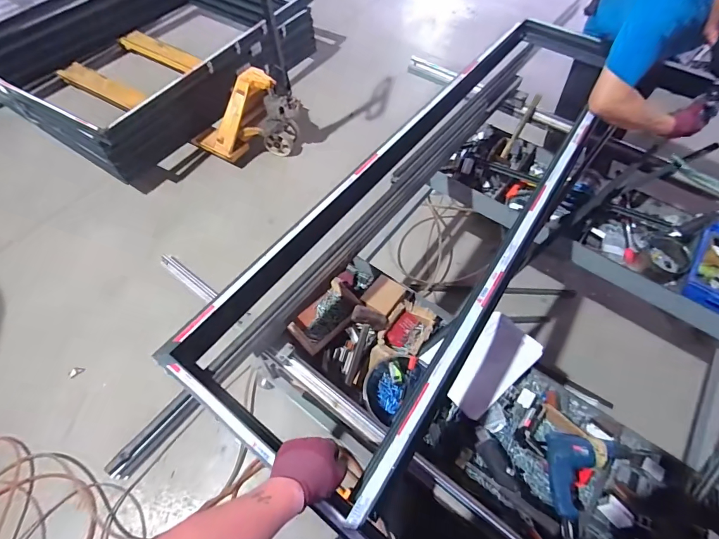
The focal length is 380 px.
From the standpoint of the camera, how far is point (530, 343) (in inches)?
46.07

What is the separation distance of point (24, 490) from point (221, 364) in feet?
4.592

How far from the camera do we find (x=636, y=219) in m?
1.607

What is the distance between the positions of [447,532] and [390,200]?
870 millimetres

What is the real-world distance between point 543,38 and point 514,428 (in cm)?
156.5

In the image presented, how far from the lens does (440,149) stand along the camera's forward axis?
128.5 centimetres

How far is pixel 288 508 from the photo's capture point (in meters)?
0.556

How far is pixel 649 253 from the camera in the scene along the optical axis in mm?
1445

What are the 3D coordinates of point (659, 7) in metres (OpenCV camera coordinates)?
(0.865, -0.754, 1.082)

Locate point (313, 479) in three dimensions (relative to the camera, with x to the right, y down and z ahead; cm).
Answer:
(-7.3, 33.6, 60.0)

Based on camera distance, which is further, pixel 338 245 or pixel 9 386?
pixel 9 386

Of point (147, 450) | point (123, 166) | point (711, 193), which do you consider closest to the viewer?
point (147, 450)

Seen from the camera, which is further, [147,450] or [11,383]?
[11,383]

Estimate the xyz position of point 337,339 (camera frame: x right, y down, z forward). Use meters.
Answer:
(-0.072, 0.225, 1.208)

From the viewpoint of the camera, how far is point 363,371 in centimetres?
116.4

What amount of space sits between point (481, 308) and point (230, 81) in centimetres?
245.6

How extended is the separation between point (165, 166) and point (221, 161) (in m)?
0.398

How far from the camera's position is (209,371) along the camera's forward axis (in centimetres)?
84.0

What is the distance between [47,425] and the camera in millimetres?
1770

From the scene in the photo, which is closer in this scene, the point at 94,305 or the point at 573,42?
the point at 573,42

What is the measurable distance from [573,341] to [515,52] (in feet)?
5.828

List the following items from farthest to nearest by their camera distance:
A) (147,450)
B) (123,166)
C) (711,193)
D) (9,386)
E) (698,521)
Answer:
(123,166), (9,386), (711,193), (698,521), (147,450)

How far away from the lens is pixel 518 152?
169.0 cm
